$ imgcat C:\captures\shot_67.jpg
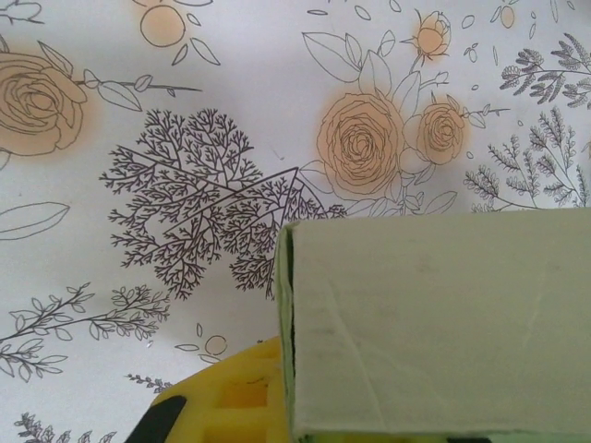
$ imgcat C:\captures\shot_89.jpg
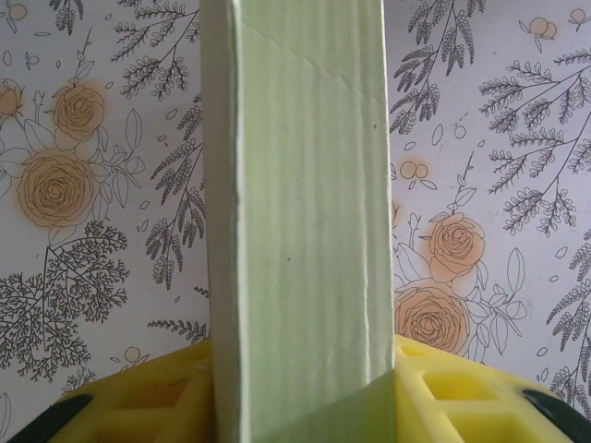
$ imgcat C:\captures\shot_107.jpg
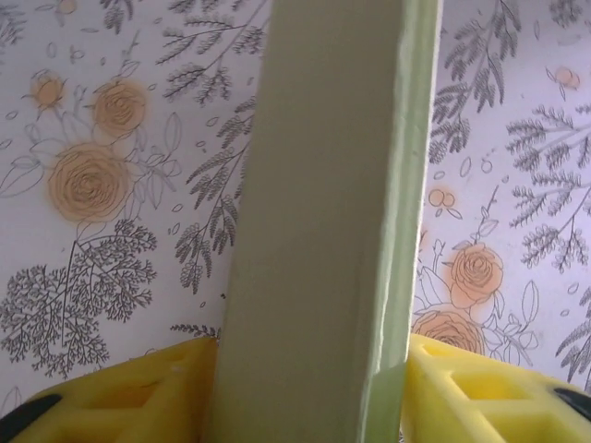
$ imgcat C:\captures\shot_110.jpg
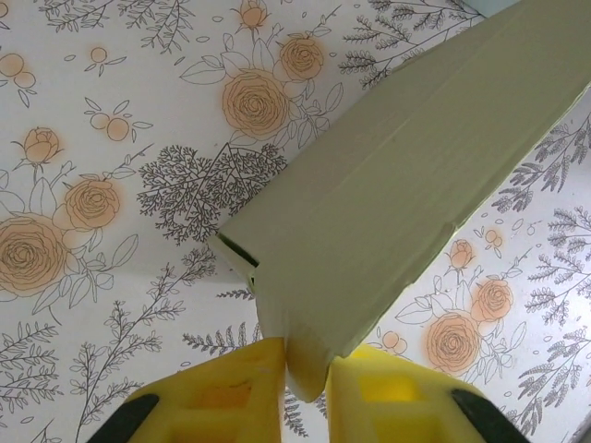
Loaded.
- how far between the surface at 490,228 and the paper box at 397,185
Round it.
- About 17 centimetres.
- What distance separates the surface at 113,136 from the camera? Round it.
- About 20 centimetres.
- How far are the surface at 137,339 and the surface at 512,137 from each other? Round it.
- About 19 centimetres.
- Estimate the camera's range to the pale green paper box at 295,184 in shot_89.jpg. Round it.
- About 7 centimetres.
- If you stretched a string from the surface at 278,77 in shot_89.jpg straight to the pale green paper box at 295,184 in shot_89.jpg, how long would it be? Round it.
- About 2 centimetres.
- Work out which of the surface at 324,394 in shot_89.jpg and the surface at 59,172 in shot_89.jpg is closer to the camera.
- The surface at 324,394 in shot_89.jpg.
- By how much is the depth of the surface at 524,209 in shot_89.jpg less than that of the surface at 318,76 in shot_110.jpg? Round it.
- 5 centimetres.
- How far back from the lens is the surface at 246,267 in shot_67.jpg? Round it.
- About 12 centimetres.
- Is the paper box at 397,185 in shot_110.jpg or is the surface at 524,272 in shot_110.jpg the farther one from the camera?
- The surface at 524,272 in shot_110.jpg.
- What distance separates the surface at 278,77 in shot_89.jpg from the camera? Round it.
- About 7 centimetres.
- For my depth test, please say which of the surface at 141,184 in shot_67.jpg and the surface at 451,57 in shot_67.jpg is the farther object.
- The surface at 451,57 in shot_67.jpg.
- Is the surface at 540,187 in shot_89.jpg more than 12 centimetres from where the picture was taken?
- Yes.
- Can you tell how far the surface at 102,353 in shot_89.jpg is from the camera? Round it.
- About 17 centimetres.
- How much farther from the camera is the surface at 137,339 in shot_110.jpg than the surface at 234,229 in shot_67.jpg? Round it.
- 7 centimetres.
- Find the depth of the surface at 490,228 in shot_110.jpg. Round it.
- About 24 centimetres.
